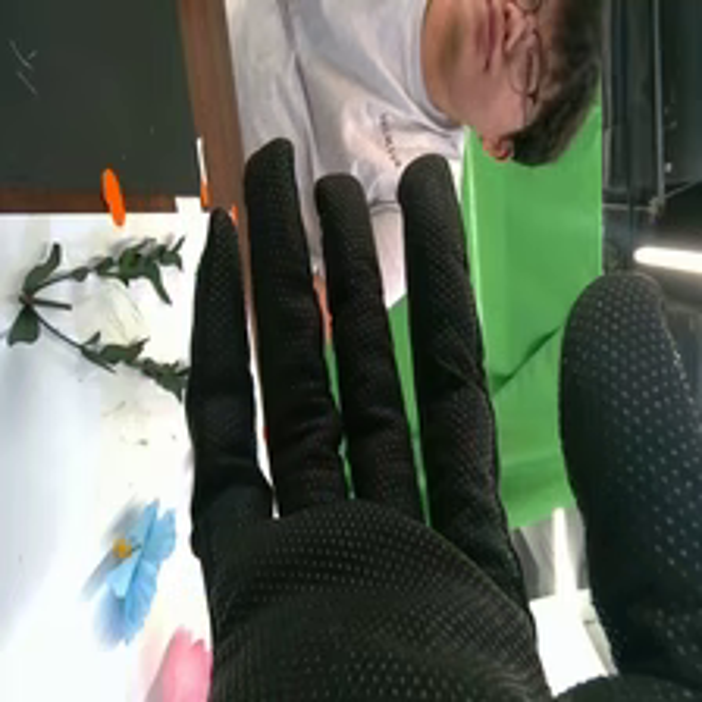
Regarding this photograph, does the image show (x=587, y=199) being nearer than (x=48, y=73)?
No

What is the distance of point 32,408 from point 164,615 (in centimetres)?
11.4

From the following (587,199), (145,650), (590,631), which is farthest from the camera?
(590,631)

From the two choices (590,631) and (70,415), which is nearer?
(70,415)

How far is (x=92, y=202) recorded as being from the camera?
0.202 metres

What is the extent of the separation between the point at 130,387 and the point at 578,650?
10.389 feet

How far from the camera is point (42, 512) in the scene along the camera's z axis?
160 mm

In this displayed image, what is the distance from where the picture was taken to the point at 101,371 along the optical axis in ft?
0.654

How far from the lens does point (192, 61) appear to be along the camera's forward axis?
33.6 centimetres

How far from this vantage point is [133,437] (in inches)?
8.61

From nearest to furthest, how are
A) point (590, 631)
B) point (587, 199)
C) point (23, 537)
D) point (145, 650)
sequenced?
point (23, 537)
point (145, 650)
point (587, 199)
point (590, 631)

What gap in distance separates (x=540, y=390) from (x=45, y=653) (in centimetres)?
147.5

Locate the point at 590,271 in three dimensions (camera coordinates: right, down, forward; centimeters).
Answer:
(91.1, -16.8, 135.4)

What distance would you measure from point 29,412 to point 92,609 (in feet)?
0.212

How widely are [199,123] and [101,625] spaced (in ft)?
0.834

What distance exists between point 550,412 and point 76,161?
58.83 inches

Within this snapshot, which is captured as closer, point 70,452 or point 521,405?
point 70,452

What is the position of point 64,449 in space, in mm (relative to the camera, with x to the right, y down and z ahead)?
(-143, 28, 173)

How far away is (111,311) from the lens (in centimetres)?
20.9

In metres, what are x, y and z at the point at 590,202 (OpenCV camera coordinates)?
(0.899, -0.314, 1.337)

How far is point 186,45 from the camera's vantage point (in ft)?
1.071

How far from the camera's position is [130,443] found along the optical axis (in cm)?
21.5

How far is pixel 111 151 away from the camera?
0.722 feet
